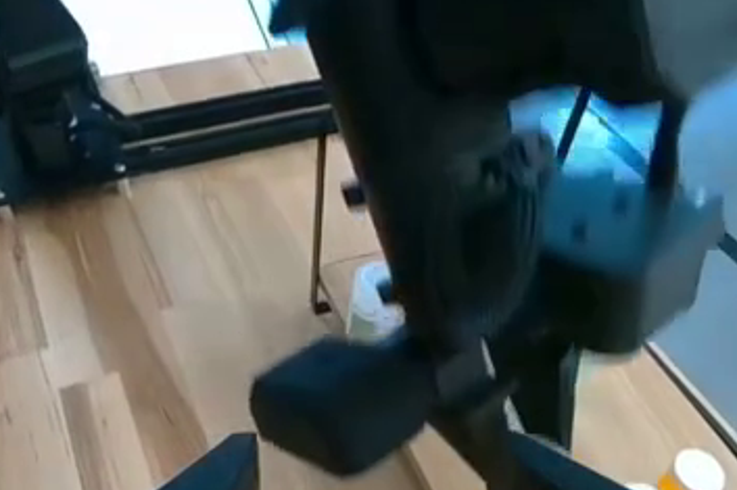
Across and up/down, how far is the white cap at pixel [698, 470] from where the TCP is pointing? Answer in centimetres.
right: 18.8 centimeters and down: 13.3 centimeters

